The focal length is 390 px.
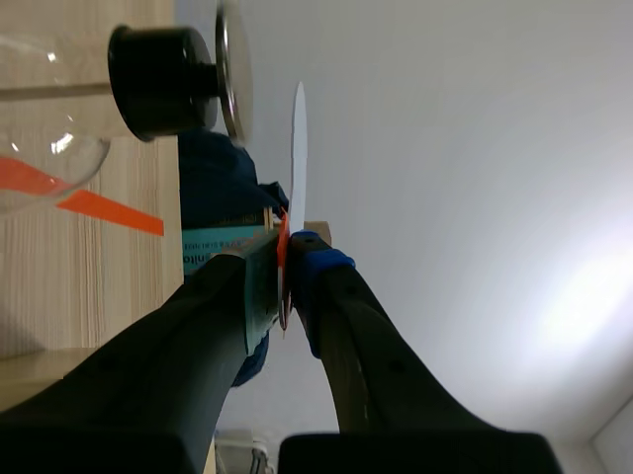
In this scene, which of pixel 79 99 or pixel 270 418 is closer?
pixel 79 99

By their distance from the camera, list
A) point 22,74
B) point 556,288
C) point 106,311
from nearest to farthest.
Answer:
point 22,74 → point 106,311 → point 556,288

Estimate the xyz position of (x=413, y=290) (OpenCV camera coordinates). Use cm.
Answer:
(32.3, 20.0, 137.4)

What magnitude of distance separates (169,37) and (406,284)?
51.18 inches

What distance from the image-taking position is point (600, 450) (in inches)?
83.45

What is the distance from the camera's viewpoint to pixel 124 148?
0.368 metres

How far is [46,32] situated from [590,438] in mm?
2859

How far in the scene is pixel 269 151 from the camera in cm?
104.7

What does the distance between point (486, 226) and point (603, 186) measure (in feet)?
1.182

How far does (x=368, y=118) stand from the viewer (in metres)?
1.008

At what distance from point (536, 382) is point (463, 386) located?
1.141ft

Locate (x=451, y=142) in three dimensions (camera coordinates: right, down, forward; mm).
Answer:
(351, -251, 1053)

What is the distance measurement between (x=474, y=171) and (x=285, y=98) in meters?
0.568

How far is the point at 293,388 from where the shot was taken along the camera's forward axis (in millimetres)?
1713

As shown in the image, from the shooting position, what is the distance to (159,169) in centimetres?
45.4

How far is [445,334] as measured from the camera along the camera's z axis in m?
1.528

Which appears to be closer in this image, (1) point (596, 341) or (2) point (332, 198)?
(2) point (332, 198)

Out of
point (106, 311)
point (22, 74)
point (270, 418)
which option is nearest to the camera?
point (22, 74)

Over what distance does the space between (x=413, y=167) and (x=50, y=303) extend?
3.200 feet

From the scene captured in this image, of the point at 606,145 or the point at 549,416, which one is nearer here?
the point at 606,145

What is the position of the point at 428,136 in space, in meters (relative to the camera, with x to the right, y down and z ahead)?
(0.286, -0.264, 1.041)

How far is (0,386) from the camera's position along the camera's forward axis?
149mm

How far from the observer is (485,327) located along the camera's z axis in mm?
1517
